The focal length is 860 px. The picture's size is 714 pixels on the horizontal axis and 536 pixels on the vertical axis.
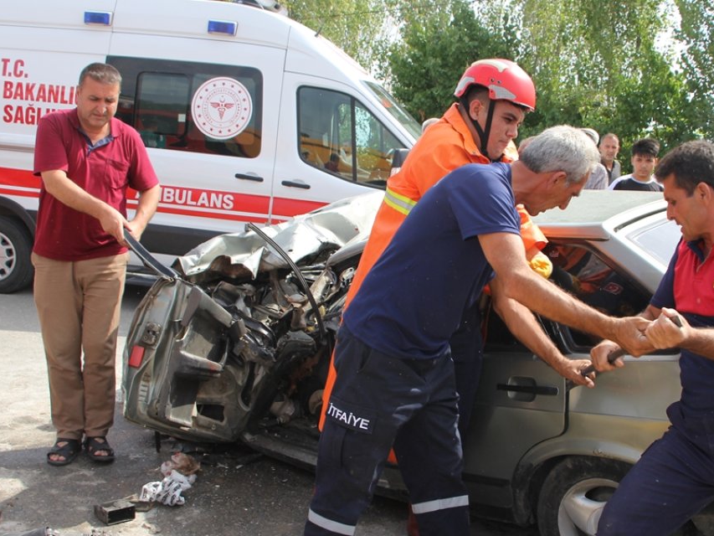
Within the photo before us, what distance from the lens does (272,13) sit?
7.48m

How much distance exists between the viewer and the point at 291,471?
4.34 m

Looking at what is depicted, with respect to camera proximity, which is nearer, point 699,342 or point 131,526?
point 699,342

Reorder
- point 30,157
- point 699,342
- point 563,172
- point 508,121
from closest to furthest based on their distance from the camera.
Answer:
point 699,342
point 563,172
point 508,121
point 30,157

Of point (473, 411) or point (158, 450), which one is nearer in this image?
point (473, 411)

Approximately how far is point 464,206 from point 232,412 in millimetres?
1842

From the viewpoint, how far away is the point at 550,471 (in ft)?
10.7

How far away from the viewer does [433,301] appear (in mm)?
2825

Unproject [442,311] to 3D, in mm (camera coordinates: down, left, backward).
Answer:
(146, -284, -2848)

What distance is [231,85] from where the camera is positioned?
7.41 m

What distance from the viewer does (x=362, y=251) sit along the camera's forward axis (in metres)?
4.16

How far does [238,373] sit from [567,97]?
559 inches

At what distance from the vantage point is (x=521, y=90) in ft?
11.1

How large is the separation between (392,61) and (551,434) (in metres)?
14.6

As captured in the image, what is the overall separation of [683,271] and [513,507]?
1240 mm

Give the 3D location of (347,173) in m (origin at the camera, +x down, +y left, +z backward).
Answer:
(-0.79, 0.07, -7.26)

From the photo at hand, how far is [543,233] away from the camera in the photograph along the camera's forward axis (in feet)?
11.0

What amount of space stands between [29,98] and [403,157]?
351 centimetres

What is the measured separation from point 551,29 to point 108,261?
16768 mm

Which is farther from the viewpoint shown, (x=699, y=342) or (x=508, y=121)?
(x=508, y=121)

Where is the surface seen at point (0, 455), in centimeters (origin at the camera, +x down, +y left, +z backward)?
(93, 176, -442)

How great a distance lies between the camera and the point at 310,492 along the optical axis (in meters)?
4.12

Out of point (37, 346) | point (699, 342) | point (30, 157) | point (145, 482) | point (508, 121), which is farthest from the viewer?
point (30, 157)
